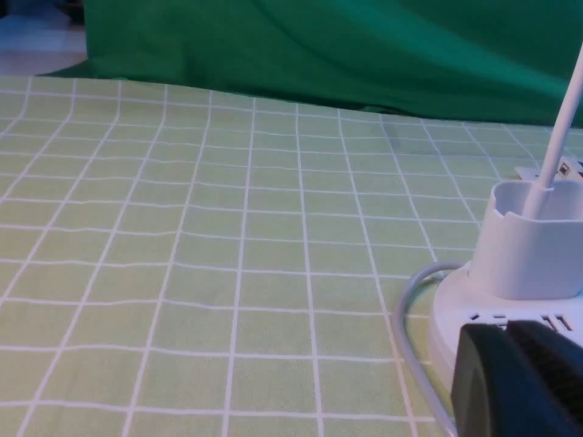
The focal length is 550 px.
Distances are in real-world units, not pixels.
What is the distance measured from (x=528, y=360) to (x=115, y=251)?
339 mm

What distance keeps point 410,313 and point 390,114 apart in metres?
0.343

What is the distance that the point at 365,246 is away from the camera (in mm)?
419

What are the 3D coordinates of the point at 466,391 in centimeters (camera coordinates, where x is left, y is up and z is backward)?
(-3.5, -3.5, -11.1)

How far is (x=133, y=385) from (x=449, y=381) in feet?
0.561

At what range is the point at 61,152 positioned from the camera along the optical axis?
51.3 centimetres

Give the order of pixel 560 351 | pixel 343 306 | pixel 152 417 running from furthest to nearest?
pixel 343 306 → pixel 152 417 → pixel 560 351

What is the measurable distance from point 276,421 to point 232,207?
0.210m

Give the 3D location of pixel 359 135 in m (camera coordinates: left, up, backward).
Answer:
(-0.073, 0.089, -0.591)

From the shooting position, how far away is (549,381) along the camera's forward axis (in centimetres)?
9.5

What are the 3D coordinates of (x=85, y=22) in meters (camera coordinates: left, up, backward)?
(0.224, 0.214, -0.605)

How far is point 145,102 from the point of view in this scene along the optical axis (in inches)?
23.33

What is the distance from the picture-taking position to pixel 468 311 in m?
0.316

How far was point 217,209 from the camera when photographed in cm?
45.0

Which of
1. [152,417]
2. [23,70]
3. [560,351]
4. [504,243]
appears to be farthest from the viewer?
[23,70]

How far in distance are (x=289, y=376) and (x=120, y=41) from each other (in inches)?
18.11

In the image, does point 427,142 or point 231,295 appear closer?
point 231,295

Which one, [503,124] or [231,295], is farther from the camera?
[503,124]

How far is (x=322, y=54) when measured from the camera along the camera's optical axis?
0.614 meters

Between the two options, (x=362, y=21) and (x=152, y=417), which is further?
(x=362, y=21)

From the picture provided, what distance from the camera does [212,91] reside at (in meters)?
0.629

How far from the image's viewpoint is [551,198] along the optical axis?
327 millimetres

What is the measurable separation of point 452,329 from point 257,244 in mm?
162
